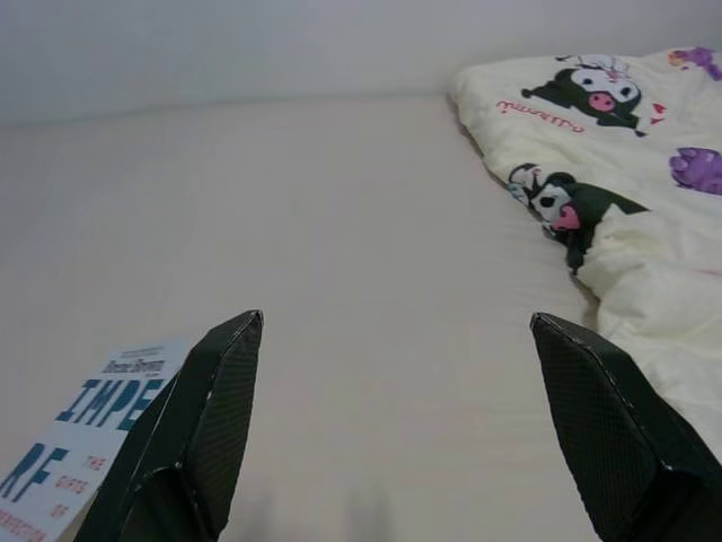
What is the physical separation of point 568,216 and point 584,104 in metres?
0.326

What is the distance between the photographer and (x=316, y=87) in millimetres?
900

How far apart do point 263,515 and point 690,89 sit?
932 millimetres

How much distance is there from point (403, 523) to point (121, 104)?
88.3cm

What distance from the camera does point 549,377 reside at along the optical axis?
10.5cm

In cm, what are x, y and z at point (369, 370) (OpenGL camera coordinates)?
(0.6, -9.9, -44.5)

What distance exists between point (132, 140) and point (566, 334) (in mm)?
874

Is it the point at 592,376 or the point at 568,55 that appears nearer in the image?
the point at 592,376

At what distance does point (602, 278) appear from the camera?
50.1cm

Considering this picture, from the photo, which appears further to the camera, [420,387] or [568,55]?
[568,55]

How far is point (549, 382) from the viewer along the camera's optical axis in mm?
105

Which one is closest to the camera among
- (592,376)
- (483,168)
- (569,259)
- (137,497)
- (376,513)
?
(137,497)

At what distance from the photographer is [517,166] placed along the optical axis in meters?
0.671

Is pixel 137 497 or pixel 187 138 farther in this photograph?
pixel 187 138

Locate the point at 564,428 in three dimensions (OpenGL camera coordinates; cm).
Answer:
(4.2, -3.3, -9.5)

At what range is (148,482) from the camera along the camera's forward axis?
0.062m

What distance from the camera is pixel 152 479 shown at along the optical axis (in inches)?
2.48

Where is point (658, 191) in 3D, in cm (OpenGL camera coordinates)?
(39.0, 10.0, -61.0)

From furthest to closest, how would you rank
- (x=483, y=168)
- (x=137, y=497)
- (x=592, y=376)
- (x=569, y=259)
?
(x=483, y=168), (x=569, y=259), (x=592, y=376), (x=137, y=497)

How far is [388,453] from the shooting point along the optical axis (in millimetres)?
385

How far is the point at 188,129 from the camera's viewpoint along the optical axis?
827mm

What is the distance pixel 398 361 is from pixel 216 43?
0.691 metres

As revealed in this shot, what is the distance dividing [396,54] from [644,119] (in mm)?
447
